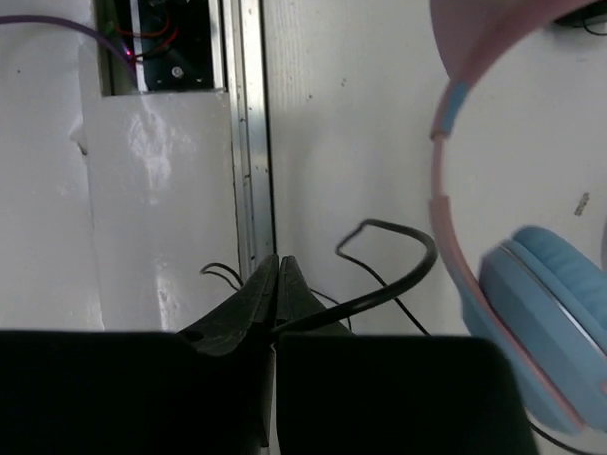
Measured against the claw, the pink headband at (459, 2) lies right.
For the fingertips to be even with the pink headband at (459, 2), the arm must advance 11.2 cm.
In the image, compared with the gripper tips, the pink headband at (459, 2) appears higher.
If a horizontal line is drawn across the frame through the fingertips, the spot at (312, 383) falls below it.
